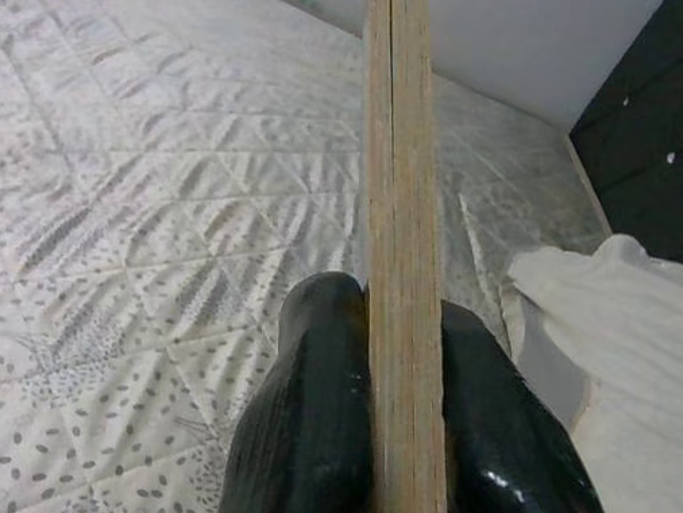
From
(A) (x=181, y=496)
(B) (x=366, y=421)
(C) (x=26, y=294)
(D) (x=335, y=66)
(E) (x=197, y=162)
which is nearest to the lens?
(B) (x=366, y=421)

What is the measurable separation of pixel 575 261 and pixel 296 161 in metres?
0.397

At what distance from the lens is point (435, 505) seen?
0.200 feet

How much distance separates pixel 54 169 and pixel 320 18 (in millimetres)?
881

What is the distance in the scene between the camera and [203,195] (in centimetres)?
65.5

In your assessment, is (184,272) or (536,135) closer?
(184,272)

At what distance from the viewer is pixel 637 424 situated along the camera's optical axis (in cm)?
45.3

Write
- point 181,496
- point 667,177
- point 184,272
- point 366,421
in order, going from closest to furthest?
point 366,421 → point 181,496 → point 184,272 → point 667,177

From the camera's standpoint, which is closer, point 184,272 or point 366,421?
point 366,421

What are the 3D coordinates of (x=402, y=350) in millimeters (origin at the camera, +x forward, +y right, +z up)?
(66, 7, -11)

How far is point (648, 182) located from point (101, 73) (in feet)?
2.991

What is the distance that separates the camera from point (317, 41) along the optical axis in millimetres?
1176

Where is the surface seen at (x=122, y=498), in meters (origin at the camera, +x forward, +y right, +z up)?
(0.380, -0.154, -0.170)

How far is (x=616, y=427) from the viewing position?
45.5 centimetres

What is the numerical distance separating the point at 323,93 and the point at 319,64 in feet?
0.413

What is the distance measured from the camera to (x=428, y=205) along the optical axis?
0.240 ft

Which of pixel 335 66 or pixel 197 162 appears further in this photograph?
pixel 335 66

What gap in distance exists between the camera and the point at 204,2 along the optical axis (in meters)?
1.095

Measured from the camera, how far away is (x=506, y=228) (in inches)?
34.95

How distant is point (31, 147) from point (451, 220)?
562 mm

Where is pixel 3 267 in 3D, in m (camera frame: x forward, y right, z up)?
(0.480, -0.296, -0.010)

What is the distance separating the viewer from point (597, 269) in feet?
2.072

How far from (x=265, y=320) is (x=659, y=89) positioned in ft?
3.054
